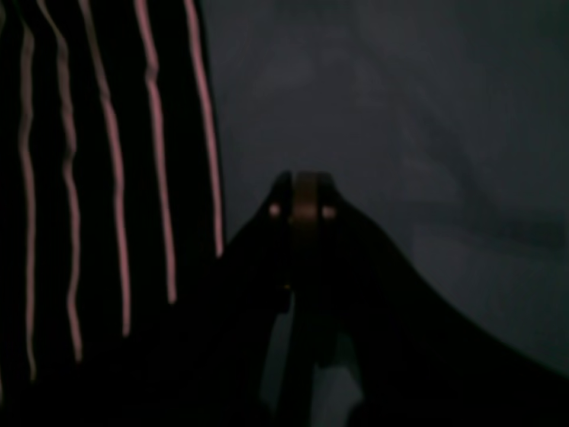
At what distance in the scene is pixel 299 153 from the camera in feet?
0.430

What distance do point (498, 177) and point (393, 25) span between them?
7.2 centimetres

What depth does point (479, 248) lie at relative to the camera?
110mm

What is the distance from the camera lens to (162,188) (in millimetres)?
148

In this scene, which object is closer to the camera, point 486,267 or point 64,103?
point 486,267

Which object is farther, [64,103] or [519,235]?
[64,103]

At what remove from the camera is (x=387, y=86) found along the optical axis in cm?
12.4

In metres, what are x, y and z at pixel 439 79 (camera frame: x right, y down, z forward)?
(0.059, -0.051, 0.120)

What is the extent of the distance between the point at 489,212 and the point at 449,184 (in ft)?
0.056

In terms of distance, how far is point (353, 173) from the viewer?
0.124 metres

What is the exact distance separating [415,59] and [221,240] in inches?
4.16

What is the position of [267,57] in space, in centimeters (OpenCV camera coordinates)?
(-0.7, -6.6, 14.0)

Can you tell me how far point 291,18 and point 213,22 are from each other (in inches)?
1.43

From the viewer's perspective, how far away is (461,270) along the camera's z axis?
0.363 ft

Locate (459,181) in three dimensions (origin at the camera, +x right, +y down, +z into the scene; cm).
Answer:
(6.4, -1.2, 11.4)

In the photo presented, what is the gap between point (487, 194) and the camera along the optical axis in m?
0.111

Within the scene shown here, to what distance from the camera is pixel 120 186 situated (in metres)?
0.155

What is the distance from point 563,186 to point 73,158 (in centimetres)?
20.7

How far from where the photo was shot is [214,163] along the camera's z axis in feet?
0.462

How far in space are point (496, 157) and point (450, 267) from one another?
43mm
